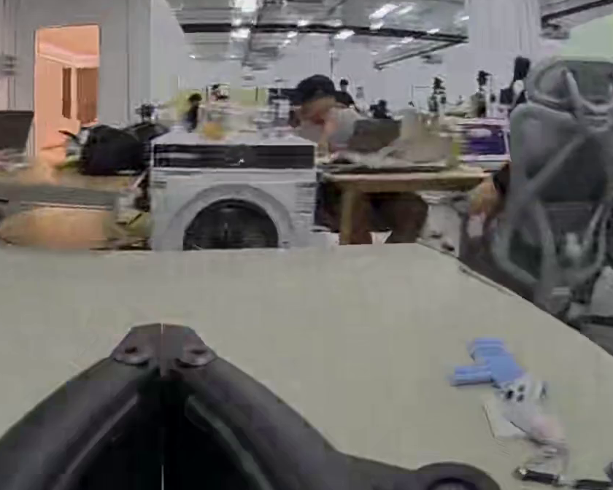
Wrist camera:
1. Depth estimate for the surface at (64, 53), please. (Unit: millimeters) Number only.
5029
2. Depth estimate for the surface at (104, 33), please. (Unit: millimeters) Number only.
5109
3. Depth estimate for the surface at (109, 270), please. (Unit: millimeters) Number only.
912
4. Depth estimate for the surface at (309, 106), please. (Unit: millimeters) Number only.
2210
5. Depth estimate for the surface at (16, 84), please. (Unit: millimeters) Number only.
4814
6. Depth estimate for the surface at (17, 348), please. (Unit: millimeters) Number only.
537
